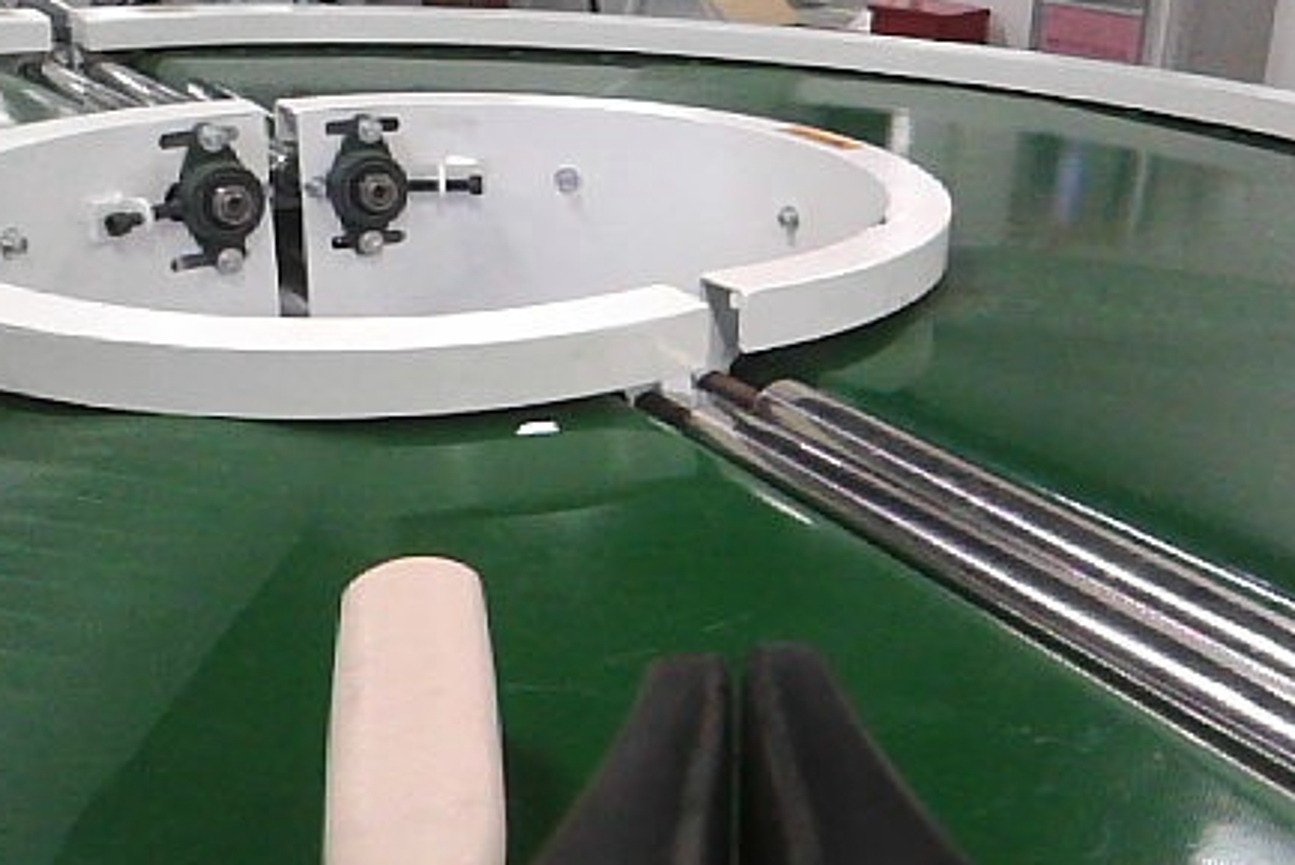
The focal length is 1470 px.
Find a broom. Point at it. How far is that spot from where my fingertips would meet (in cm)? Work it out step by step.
Where the fingertips would meet: at (729, 751), depth: about 12.0 cm
Broom: at (414, 770), depth: about 32.4 cm
Forward = object depth - fingertip depth = 32.4 - 12.0 = 20.4 cm
Right of the fingertips: about -6.9 cm
Down from the fingertips: about 5.5 cm
Total distance = sqrt(forward^2 + right^2 + down^2) = sqrt(20.4^2 + (-6.9)^2 + 5.5^2) = 22.2 cm
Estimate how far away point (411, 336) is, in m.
0.644
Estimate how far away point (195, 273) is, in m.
1.078
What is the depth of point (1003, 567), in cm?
55.4
